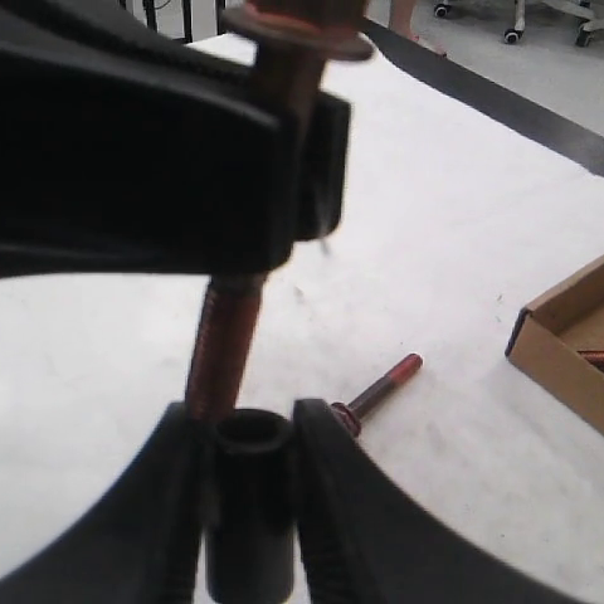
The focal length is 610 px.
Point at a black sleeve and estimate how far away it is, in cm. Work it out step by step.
Pixel: (249, 510)
Endpoints: (209, 505), (294, 508)
Size in the image = √((294 − 209)² + (508 − 505)²) = 85 px
True size ≈ 1.5 cm
Distance = focal length × true size ÷ size in the image = 610 × 1.5 ÷ 85 = 10.8 cm
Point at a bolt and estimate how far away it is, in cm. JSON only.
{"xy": [225, 340], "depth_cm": 10.1}
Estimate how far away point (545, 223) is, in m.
0.46
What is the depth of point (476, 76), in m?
0.65
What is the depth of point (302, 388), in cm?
35.2
